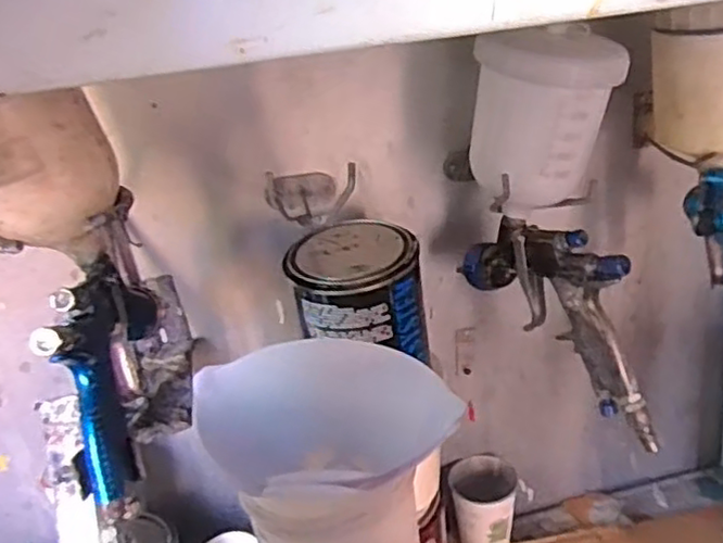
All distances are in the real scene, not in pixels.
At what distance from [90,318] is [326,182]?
235 millimetres

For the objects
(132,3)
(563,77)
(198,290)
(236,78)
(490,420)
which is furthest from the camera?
(490,420)

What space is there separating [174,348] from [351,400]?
276 millimetres

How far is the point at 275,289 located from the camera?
65.9cm

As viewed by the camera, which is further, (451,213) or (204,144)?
(451,213)

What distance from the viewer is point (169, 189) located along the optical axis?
0.60 m

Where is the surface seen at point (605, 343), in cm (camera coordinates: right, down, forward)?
(18.5, 5.4, 52.8)

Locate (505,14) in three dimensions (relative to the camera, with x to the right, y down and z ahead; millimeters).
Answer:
(39, -70, 185)

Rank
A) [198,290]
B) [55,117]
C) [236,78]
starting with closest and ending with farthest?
[55,117] → [236,78] → [198,290]

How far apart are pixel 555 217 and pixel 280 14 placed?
1.778ft

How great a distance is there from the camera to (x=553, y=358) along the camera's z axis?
0.76m

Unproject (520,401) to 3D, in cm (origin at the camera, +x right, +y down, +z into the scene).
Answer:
(17.3, 14.0, 76.7)

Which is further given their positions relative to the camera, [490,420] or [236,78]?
[490,420]

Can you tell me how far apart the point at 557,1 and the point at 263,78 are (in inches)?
16.41

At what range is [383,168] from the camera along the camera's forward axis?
62.0 centimetres

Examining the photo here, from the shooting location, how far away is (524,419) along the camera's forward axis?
77.6 cm

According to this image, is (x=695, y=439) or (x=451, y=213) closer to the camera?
(x=451, y=213)

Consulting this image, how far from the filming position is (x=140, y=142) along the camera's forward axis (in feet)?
1.86

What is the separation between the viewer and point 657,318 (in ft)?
2.45

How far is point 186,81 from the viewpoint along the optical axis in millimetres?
560

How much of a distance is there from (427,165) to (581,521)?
457 millimetres

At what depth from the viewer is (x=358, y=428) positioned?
0.42 metres

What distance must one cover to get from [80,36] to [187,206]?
449 millimetres
